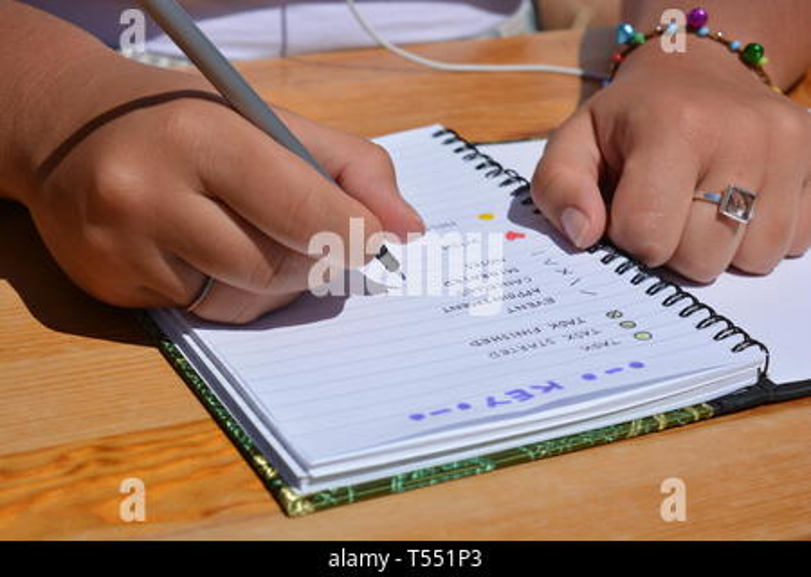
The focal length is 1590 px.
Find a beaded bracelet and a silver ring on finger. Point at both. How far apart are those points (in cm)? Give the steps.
Beaded bracelet: pixel (701, 31), depth: about 55.4 cm
Silver ring on finger: pixel (732, 202), depth: about 46.6 cm
Gap in the image plane: about 6.5 cm
Depth gap = 55.4 - 46.6 = 8.8 cm
Distance = sqrt(gap in the image plane^2 + depth gap^2) = sqrt(6.5^2 + 8.8^2) = 10.9 cm
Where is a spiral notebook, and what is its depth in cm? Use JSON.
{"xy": [458, 348], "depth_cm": 41.1}
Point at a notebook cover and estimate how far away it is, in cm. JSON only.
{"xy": [419, 475], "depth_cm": 37.7}
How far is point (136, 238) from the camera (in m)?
0.41
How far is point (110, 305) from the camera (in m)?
0.44
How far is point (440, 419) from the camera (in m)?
0.38
